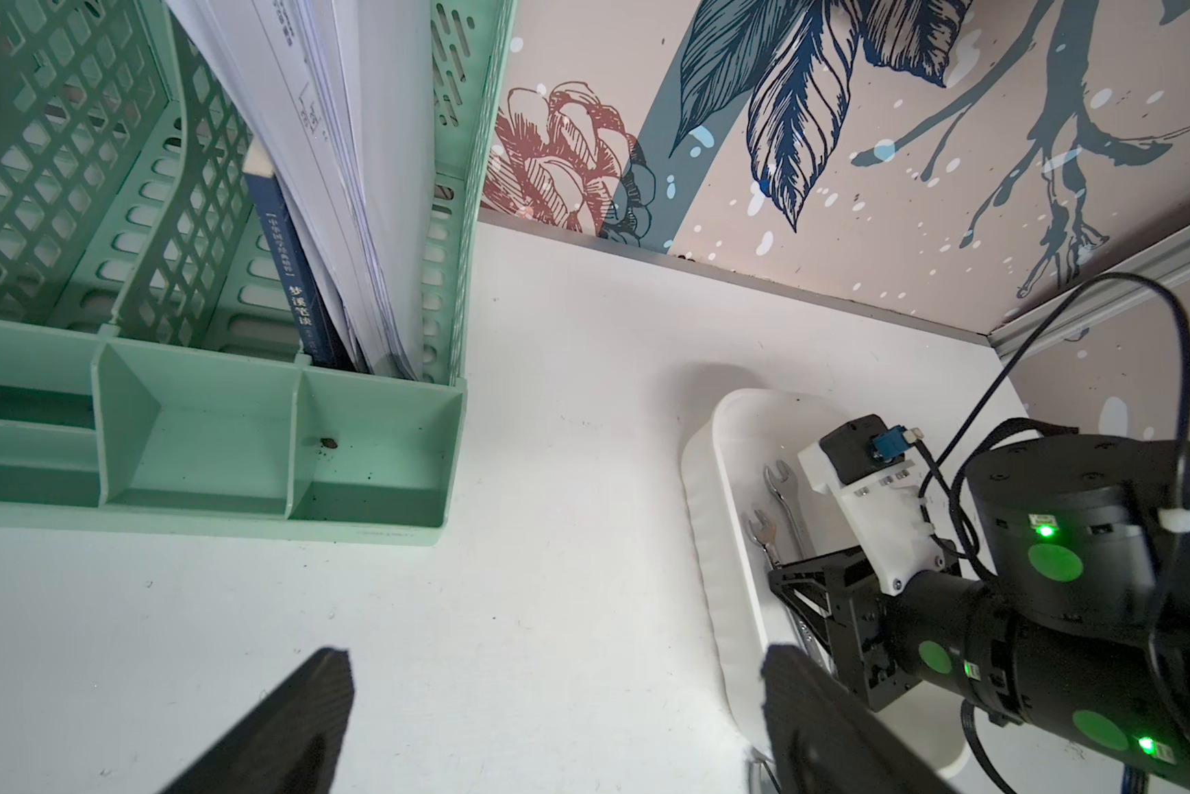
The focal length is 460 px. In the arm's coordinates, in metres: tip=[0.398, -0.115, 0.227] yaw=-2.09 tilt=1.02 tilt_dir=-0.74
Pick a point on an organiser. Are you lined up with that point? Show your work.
Organiser: pixel (122, 401)
Where the gripper would land if lowered vertically: (436, 675)
Offset right in the image ≈ -0.173 m
Offset up in the image ≈ 0.109 m
Image right, in the arm's axes = (cos(yaw), sin(yaw)) = (cos(-2.09), sin(-2.09)) = (-0.496, -0.868)
Image up, in the arm's axes = (-sin(yaw), cos(yaw)) = (0.868, -0.496)
Move = offset right × image right + offset up × image up = -0.173 × (-0.496, -0.868) + 0.109 × (0.868, -0.496) = (0.180, 0.096) m
Target = tip + move = (0.398, -0.115) + (0.180, 0.096) = (0.578, -0.019) m
Distance to move = √(0.180² + 0.096²) = 0.204 m
Lined up (within 0.02 m)? 0.204 ≥ 0.02, so no
